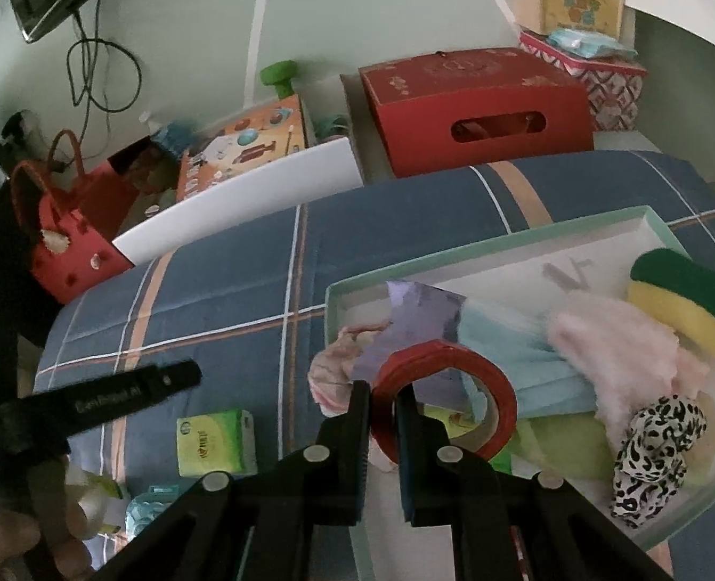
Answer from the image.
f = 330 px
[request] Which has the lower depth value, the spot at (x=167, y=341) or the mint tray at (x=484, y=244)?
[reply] the mint tray at (x=484, y=244)
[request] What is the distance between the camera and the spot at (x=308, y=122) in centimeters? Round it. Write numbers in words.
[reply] forty-six centimetres
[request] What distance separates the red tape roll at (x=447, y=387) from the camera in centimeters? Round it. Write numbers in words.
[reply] sixteen centimetres
